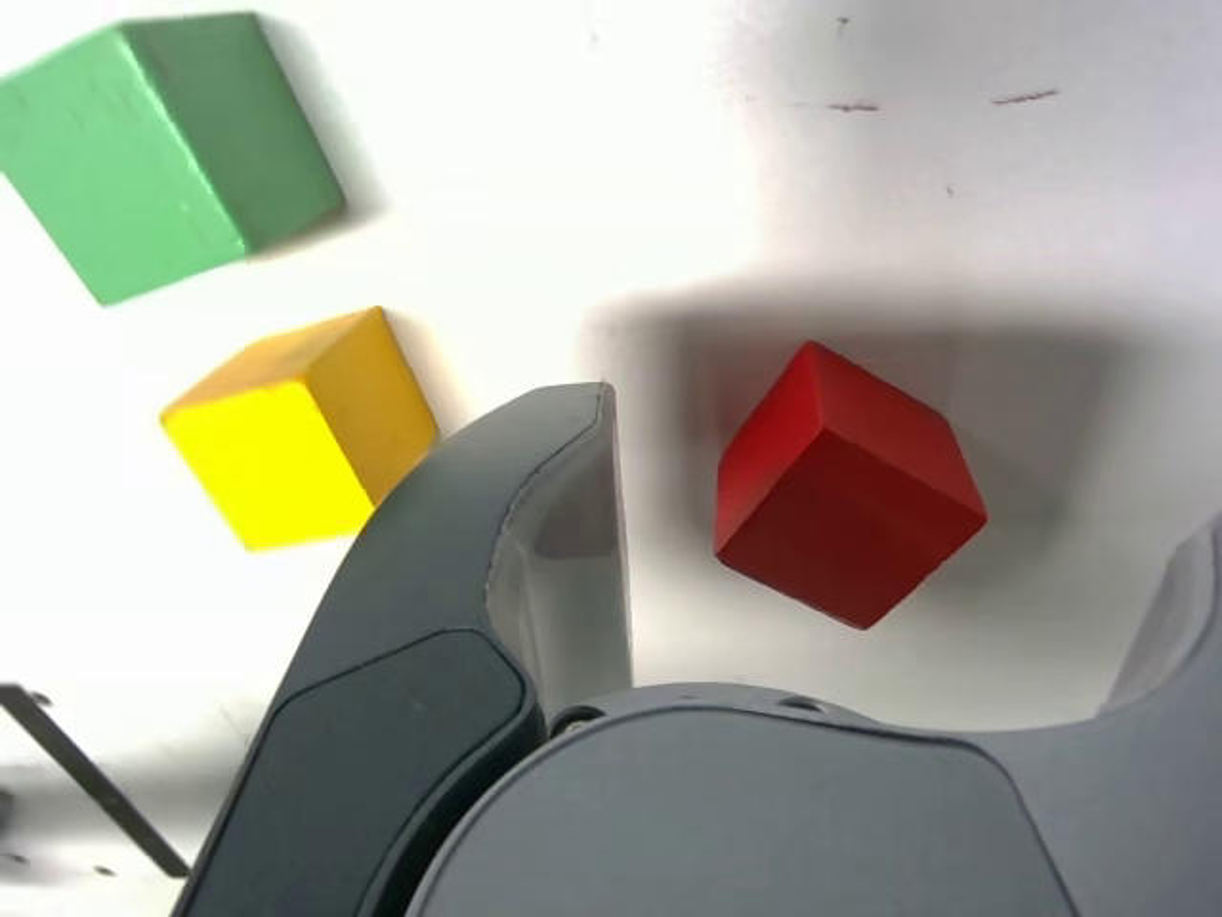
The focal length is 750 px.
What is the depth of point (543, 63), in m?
0.15
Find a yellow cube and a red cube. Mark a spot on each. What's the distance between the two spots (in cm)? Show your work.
Yellow cube: at (302, 430), depth ≈ 15.9 cm
Red cube: at (846, 491), depth ≈ 14.8 cm
Gap across the image ≈ 11.3 cm
Depth gap = 15.9 − 14.8 = 1.1 cm
Total distance = √(gap across the image² + depth gap²) = √(11.3² + 1.1²) = 11.4 cm
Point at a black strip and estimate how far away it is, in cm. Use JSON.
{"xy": [31, 717], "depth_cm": 31.9}
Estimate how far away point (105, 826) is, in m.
0.36
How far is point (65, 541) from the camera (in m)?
0.25
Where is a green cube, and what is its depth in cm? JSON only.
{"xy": [159, 144], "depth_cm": 12.9}
